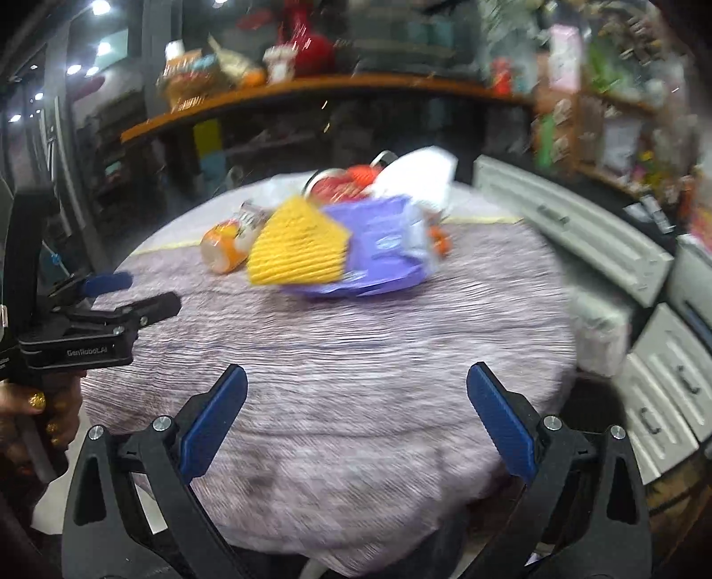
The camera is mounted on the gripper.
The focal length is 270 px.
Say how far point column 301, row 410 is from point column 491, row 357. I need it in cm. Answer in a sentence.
Taking depth into account, point column 301, row 410 and point column 491, row 357 are 15.8 cm apart.
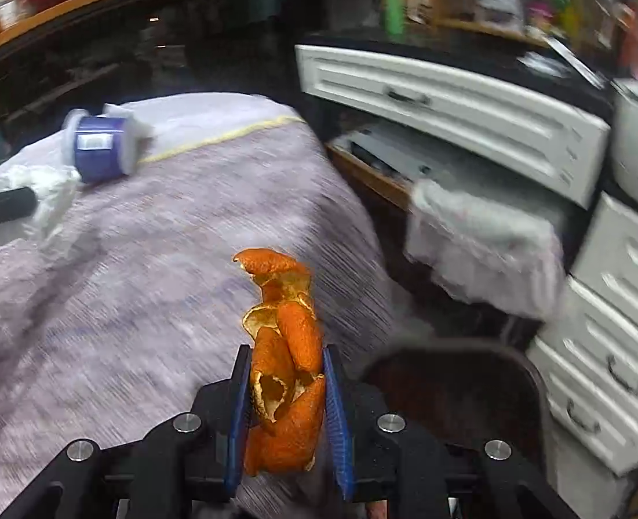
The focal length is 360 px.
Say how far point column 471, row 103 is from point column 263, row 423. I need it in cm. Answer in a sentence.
Taking depth into account, point column 471, row 103 and point column 263, row 423 are 63.9 cm apart.
